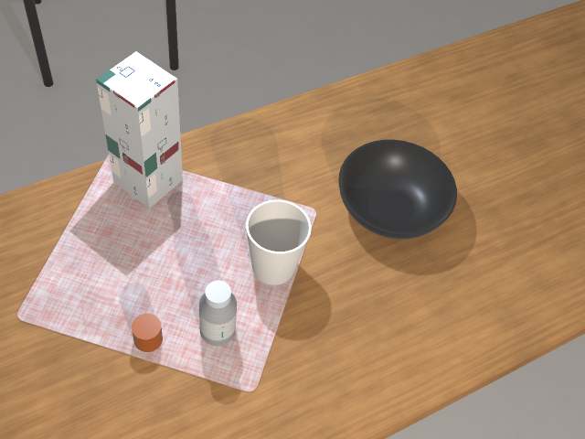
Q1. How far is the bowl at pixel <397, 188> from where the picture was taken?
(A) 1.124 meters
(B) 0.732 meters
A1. A

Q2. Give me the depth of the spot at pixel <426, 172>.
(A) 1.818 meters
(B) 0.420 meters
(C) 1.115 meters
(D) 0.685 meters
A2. C

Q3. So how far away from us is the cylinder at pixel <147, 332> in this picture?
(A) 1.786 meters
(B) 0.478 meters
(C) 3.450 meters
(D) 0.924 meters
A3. D

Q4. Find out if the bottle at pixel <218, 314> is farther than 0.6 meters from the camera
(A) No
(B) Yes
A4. B

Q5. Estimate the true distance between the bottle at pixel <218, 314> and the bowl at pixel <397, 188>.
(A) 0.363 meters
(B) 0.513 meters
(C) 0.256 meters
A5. A

